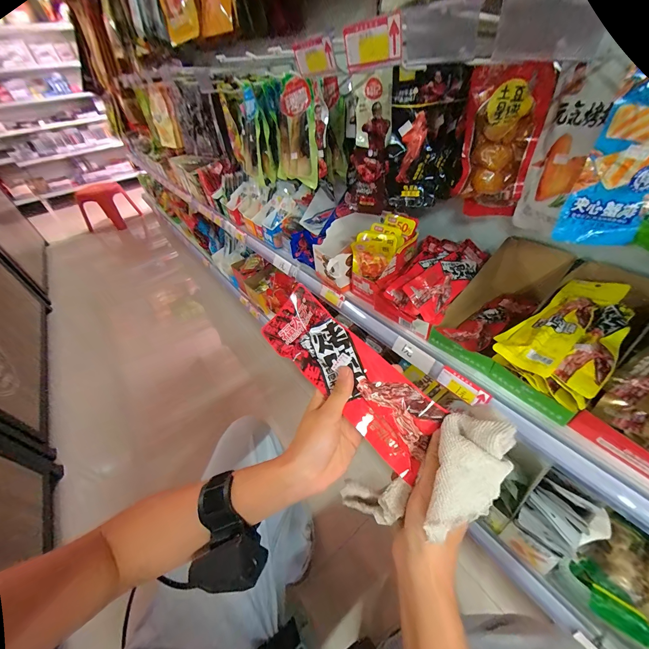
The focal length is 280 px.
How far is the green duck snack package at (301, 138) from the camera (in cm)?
64.4
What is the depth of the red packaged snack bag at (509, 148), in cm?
46.2
